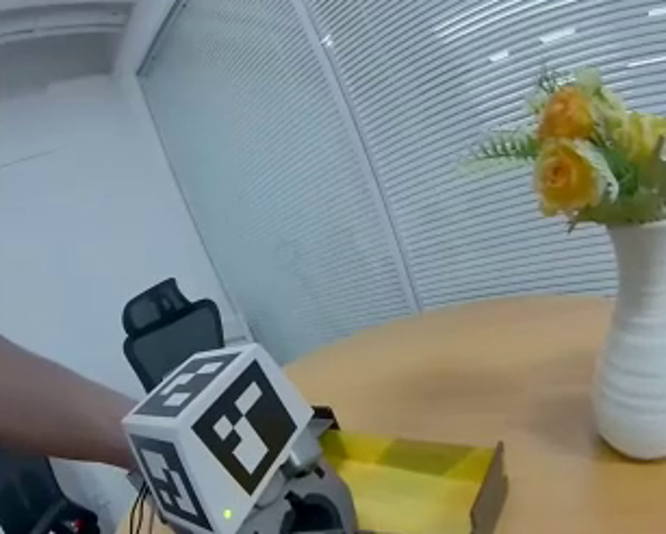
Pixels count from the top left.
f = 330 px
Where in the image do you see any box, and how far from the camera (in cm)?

(413, 476), 28.1cm

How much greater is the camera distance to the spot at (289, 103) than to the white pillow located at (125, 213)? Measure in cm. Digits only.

no white pillow in view

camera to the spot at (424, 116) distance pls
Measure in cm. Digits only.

92.6

